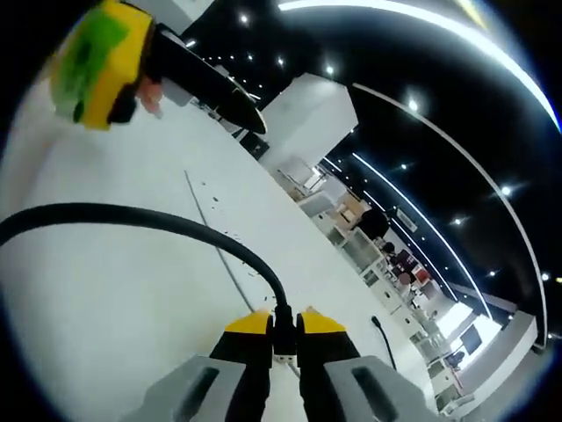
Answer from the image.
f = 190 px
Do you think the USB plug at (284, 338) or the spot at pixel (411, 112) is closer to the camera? the USB plug at (284, 338)
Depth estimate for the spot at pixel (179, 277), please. about 0.11 metres
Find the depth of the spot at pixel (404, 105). about 1.77 metres
